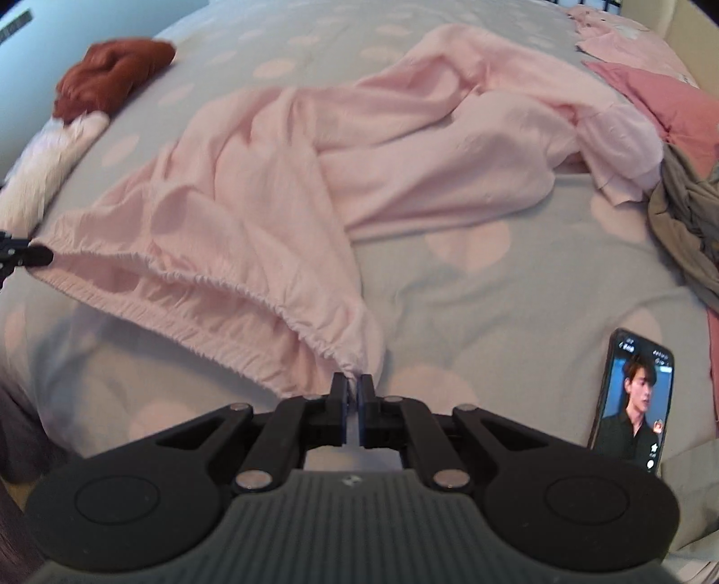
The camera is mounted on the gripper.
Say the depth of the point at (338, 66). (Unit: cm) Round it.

about 43 centimeters

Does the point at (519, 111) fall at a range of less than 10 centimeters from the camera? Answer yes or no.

no

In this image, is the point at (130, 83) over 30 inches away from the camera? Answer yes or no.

no

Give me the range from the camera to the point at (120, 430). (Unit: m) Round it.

about 0.21 meters

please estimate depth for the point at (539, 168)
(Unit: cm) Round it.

about 24 centimeters

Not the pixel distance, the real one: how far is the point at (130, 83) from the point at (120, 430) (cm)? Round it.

about 64 centimeters

